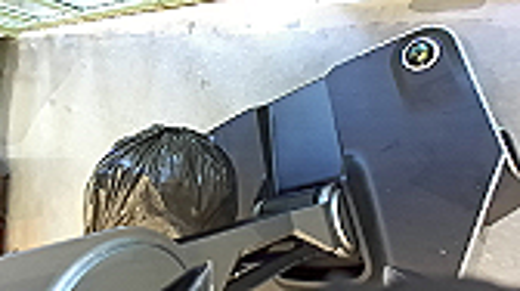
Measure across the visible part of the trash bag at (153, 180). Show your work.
True size ≈ 20.4 cm
Opposite edges: (95, 176), (234, 186)
Apparent size = sqrt((234 - 95)^2 + (186 - 176)^2) = 139 px
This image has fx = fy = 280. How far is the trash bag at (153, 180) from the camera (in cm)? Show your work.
Distance = focal length * true size / apparent size = 280 * 20.4 / 139 = 41.1 cm
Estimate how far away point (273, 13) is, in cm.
95.2
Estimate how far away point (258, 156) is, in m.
0.651
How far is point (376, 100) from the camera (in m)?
0.480
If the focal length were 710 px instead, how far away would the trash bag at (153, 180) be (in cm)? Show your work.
Distance = focal length * true size / apparent size = 710 * 20.4 / 139 = 104.2 cm
